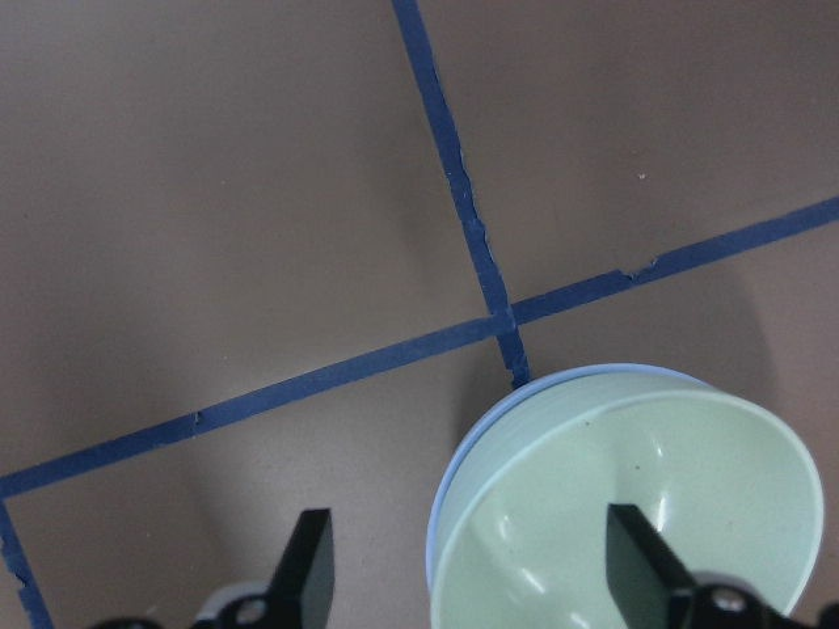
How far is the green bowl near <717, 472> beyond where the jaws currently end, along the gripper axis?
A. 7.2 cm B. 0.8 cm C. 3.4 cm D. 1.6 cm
A. 7.2 cm
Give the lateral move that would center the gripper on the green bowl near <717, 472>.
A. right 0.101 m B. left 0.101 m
A. right 0.101 m
